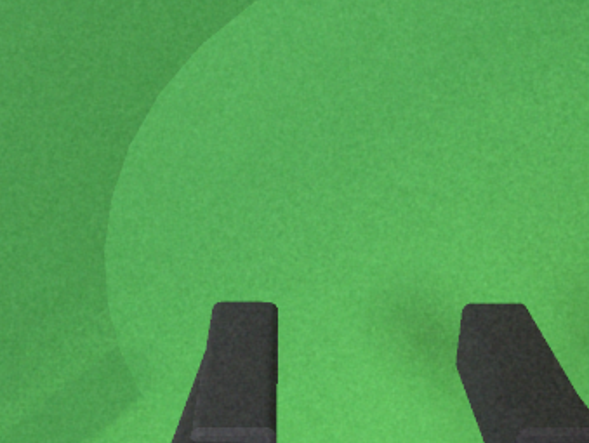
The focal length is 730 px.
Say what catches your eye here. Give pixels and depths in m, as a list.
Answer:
- plate (343, 162): 0.118 m

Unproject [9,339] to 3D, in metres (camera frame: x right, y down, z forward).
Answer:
(-0.048, 0.020, 0.123)

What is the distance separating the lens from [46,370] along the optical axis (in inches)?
5.00

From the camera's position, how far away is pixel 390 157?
118mm

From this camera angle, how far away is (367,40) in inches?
4.33

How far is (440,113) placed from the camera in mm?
115

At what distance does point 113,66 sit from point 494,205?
0.213 ft

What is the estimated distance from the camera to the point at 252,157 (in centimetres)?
11.7

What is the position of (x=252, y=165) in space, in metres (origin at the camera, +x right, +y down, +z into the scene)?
(-0.007, -0.009, 0.118)

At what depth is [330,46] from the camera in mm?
110

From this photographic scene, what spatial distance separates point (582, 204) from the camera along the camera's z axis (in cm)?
12.2

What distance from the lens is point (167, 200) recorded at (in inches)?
4.72
